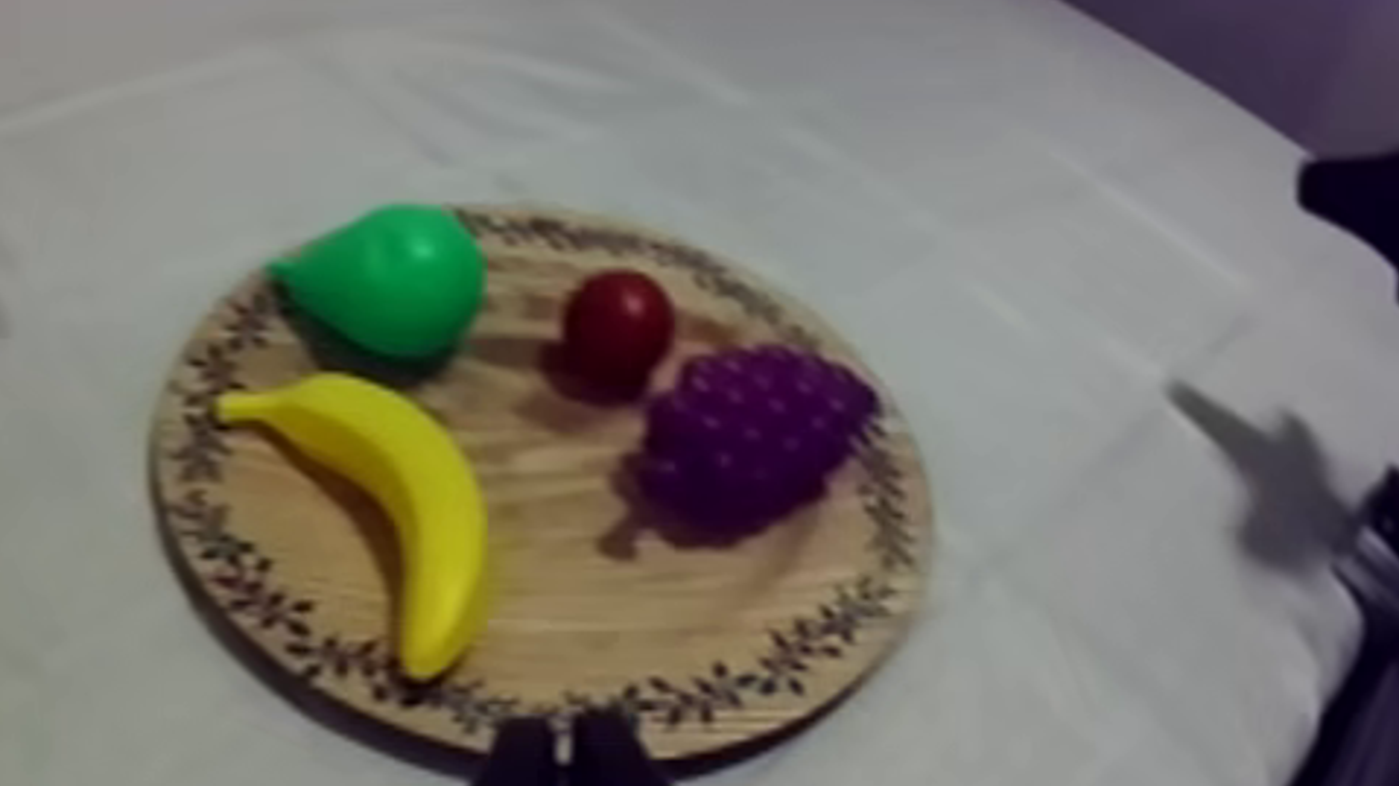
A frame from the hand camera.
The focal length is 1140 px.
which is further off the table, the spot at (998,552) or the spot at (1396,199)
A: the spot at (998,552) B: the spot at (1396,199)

B: the spot at (1396,199)

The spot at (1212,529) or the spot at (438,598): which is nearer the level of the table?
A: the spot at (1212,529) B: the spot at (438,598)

A: the spot at (1212,529)

